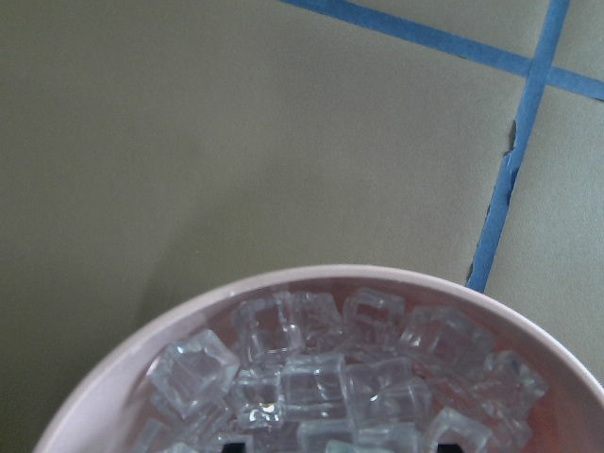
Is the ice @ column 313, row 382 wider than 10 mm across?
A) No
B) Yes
B) Yes
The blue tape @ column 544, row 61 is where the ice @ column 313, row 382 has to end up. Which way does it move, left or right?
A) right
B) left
A) right
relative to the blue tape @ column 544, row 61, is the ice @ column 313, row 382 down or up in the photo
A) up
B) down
B) down
